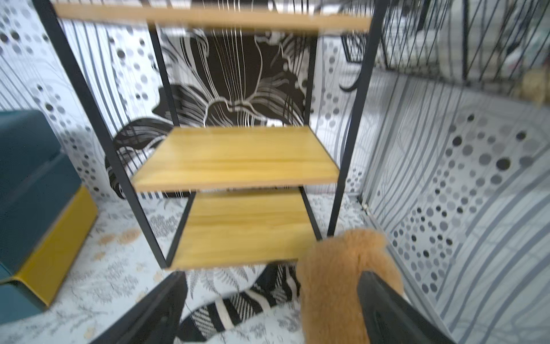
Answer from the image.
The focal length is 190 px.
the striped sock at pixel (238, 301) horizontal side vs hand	Left
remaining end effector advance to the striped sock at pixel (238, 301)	11.4 cm
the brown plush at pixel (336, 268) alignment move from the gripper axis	7.5 cm right, 10.7 cm down
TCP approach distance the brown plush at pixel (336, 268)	9.3 cm
